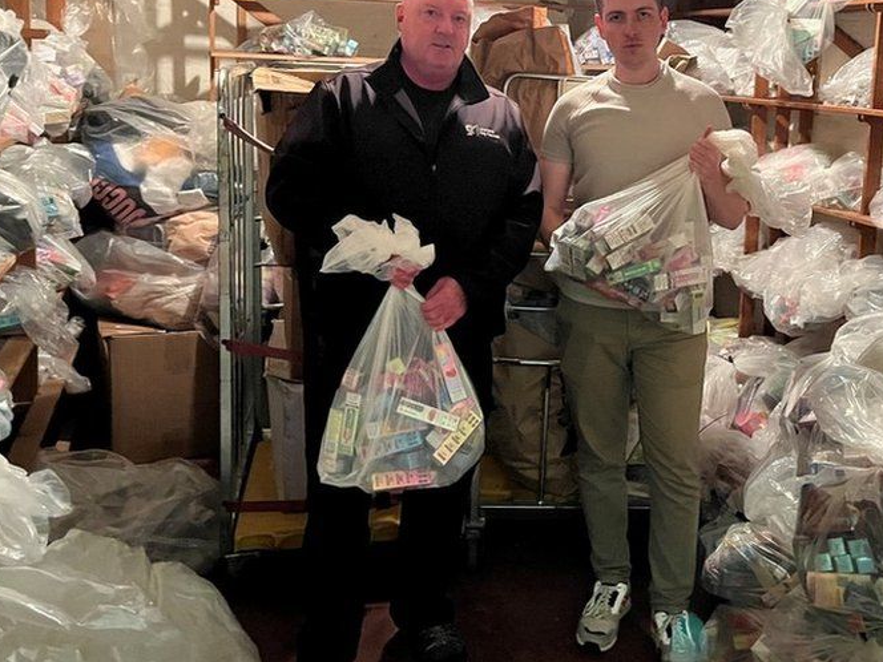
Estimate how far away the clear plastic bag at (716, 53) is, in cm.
409.0
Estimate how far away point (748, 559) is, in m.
2.564
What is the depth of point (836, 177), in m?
3.572
